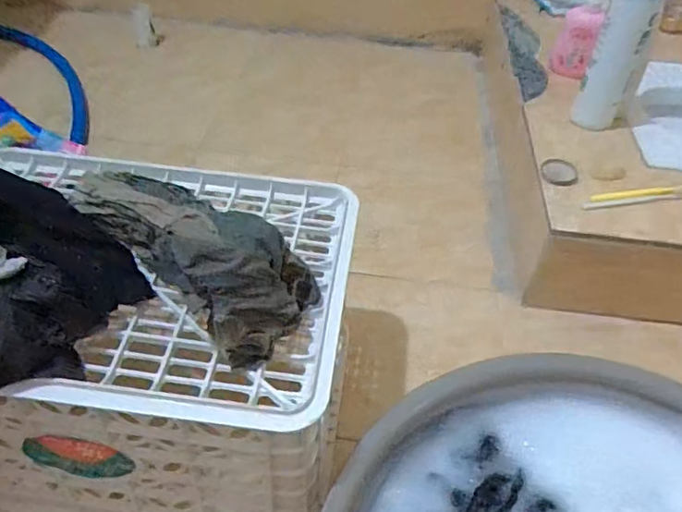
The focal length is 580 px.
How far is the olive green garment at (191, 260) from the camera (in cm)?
56.9
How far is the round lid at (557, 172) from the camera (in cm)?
90.2
